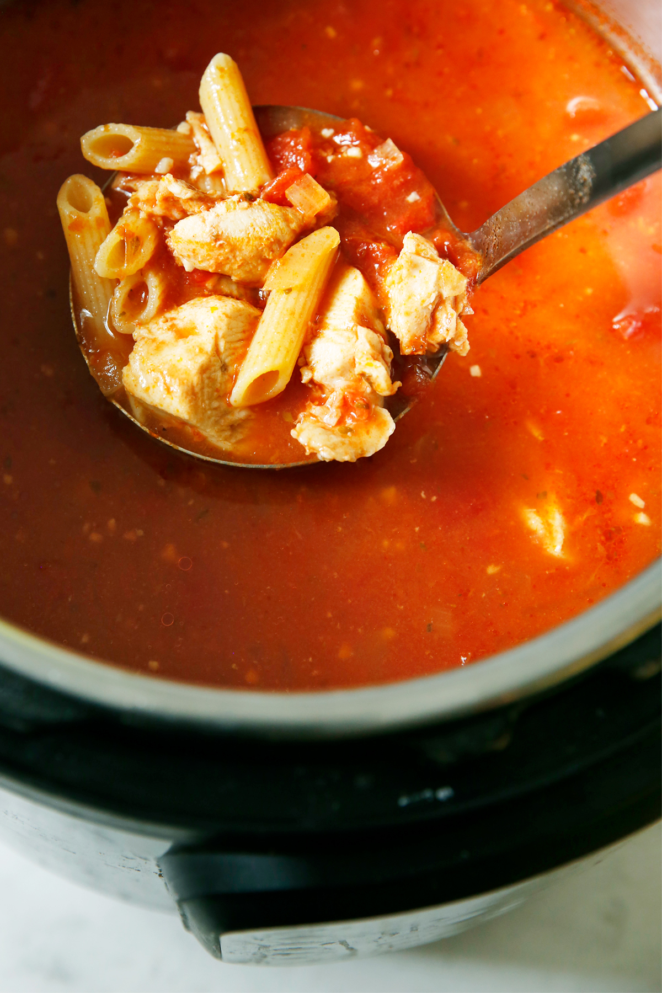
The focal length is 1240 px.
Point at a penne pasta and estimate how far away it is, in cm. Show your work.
Location: (286, 317)
Edges: (244, 406), (324, 228)
Size in pixels = √((324 − 244)² + (406 − 228)²) = 195 px
Real size ≈ 4.4 cm
Depth = focal length × real size ÷ size in pixels = 1240 × 4.4 ÷ 195 = 28.0 cm
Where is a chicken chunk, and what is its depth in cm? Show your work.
Location: (347, 375)
Edges: (343, 461), (351, 268)
Size in pixels = √((351 − 343)² + (461 − 268)²) = 193 px
Real size ≈ 4.3 cm
Depth = focal length × real size ÷ size in pixels = 1240 × 4.3 ÷ 193 = 27.6 cm
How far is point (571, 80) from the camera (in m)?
0.333
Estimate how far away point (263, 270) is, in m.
0.285
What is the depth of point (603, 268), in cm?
31.6
